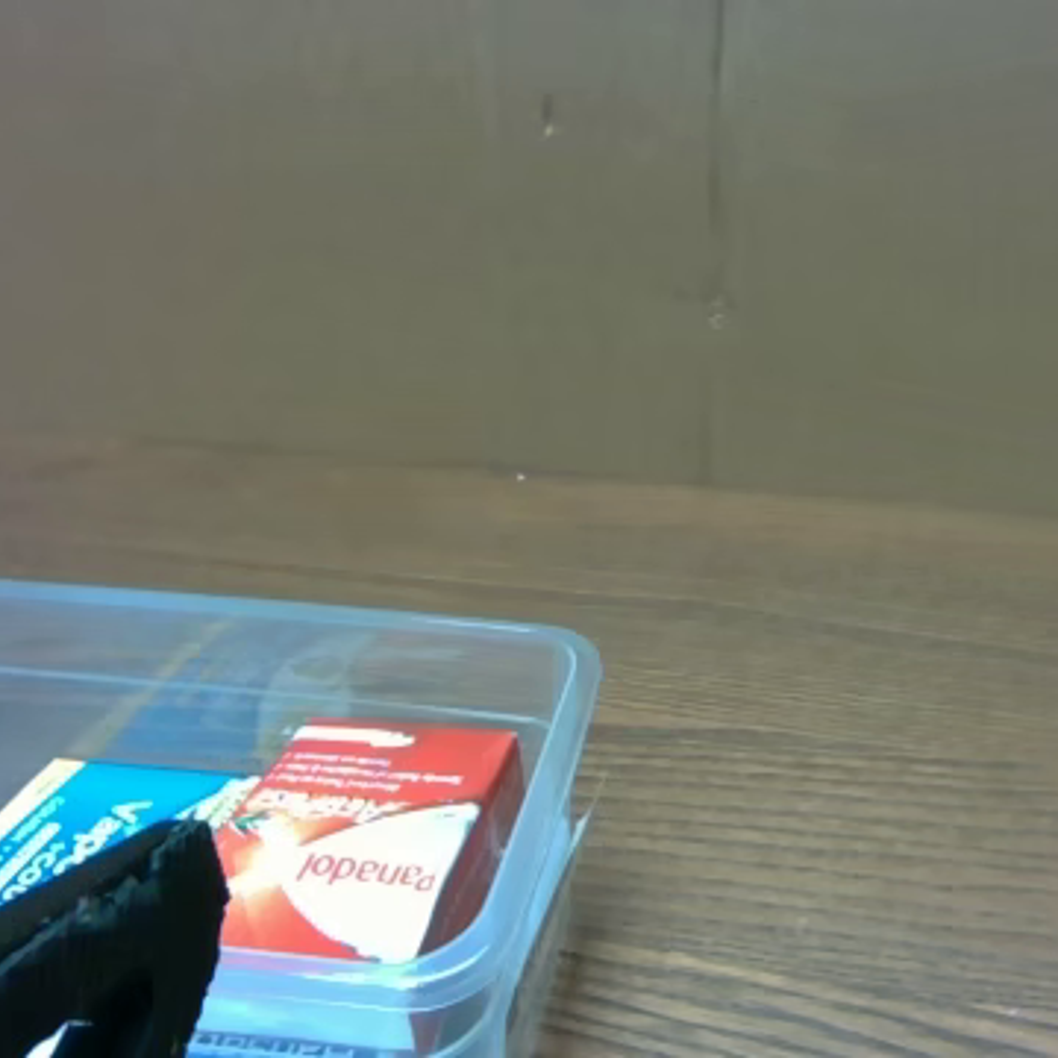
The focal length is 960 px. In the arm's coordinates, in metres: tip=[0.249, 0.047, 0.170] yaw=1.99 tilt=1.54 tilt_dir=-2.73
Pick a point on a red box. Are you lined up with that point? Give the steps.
Red box: pixel (365, 833)
Where the gripper would land if it went straight down: below the image
Offset right in the image ≈ -0.077 m
Offset up in the image ≈ 0.120 m
Image right, in the arm's axes = (cos(yaw), sin(yaw)) = (cos(1.99), sin(1.99)) = (-0.407, 0.913)
Image up, in the arm's axes = (-sin(yaw), cos(yaw)) = (-0.913, -0.407)
Move = offset right · image right + offset up · image up = -0.077 · (-0.407, 0.913) + 0.120 · (-0.913, -0.407) = (-0.078, -0.119) m
Target = tip + move = (0.249, 0.047) + (-0.078, -0.119) = (0.171, -0.072) m
Length of the move = √((-0.078)² + (-0.119)²) = 0.142 m
Lined up (within 0.02 m)? 0.142 ≥ 0.02, so no
